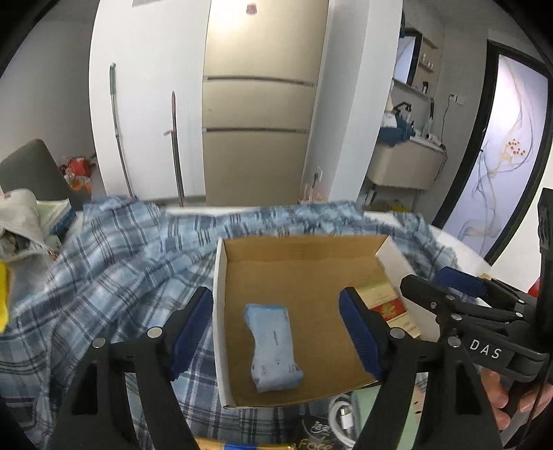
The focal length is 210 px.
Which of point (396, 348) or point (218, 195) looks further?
point (218, 195)

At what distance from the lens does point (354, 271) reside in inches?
11.00

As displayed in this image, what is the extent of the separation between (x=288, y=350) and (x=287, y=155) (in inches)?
39.00

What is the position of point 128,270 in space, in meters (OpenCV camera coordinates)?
(-0.181, 0.045, 0.211)

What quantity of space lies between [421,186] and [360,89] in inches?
40.01

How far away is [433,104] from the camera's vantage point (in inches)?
52.38

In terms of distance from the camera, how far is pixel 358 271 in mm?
279

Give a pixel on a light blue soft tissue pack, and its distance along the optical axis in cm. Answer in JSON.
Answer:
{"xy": [273, 350], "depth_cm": 15.8}

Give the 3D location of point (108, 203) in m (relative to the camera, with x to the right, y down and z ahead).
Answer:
(-0.267, -0.048, 0.257)

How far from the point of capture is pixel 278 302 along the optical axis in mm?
230

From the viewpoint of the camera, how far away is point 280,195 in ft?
3.840

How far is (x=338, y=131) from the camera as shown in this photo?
1.151m

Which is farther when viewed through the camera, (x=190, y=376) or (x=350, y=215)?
(x=350, y=215)

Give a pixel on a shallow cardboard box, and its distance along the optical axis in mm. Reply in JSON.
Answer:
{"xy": [304, 249], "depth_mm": 277}

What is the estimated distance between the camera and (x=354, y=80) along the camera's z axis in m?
0.891

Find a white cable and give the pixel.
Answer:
(342, 415)

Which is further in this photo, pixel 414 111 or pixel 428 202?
pixel 428 202

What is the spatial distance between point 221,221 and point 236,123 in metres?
0.726

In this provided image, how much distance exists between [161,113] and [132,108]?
23.3cm

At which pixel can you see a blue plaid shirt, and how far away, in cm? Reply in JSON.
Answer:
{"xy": [114, 256], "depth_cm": 21.6}

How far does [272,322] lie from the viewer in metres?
0.181
